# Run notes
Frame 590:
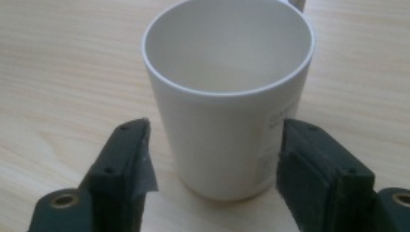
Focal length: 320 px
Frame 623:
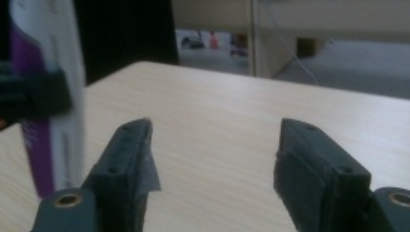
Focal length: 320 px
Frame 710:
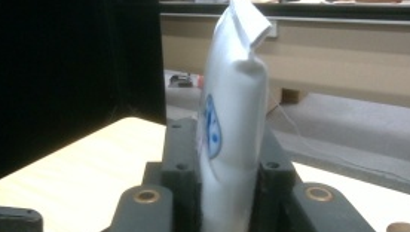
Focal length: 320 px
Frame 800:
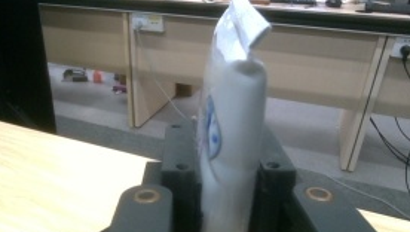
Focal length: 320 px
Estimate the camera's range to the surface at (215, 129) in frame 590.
It's roughly 0.141m from the lens.

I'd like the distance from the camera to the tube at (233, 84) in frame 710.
I'd estimate 0.068m.

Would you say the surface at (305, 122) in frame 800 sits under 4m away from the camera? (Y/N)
Y

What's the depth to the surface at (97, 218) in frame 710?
The depth is 0.418m.

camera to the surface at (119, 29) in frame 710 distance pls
Close to 1.462m.

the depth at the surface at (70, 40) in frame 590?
The camera is 0.323m from the surface at (70, 40) in frame 590.

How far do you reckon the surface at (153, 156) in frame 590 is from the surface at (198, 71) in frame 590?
Roughly 0.070m in a straight line.

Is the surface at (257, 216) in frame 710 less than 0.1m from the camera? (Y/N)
Y

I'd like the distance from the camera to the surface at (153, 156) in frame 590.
The camera is 0.224m from the surface at (153, 156) in frame 590.

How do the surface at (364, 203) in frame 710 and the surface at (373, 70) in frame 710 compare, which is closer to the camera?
It's the surface at (364, 203) in frame 710.

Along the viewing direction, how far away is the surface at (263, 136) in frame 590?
It's roughly 0.149m from the lens.

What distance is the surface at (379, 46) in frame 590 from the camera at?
Close to 0.285m.

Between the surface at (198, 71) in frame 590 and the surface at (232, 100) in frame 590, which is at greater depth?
It would be the surface at (198, 71) in frame 590.

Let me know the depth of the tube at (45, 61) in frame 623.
About 0.159m.

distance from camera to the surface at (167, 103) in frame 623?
The depth is 0.508m.

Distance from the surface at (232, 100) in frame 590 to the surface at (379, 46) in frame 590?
The distance is about 0.218m.

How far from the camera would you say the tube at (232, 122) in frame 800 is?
It's about 0.070m away.

